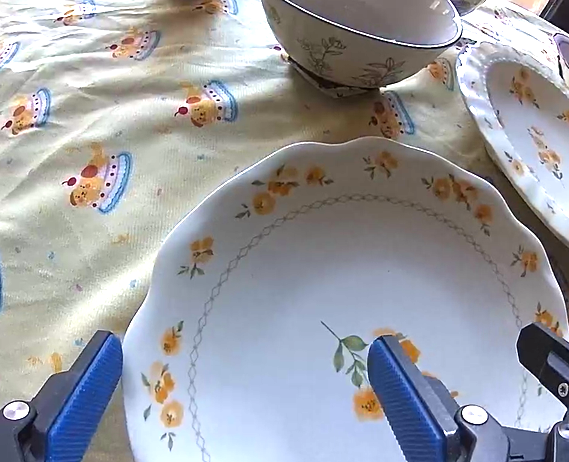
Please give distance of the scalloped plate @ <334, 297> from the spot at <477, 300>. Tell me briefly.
Close to 3.1 inches.
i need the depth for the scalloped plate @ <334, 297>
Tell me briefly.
Roughly 6.4 inches from the viewpoint.
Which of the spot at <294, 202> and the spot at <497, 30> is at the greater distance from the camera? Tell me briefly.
The spot at <497, 30>, it's more distant.
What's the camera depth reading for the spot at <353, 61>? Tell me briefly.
It's about 6.7 inches away.
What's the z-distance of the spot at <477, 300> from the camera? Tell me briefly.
It's about 6.8 inches away.
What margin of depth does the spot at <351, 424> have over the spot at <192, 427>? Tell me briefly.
0.9 inches, approximately.
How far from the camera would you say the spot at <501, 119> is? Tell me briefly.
Looks like 9.6 inches.
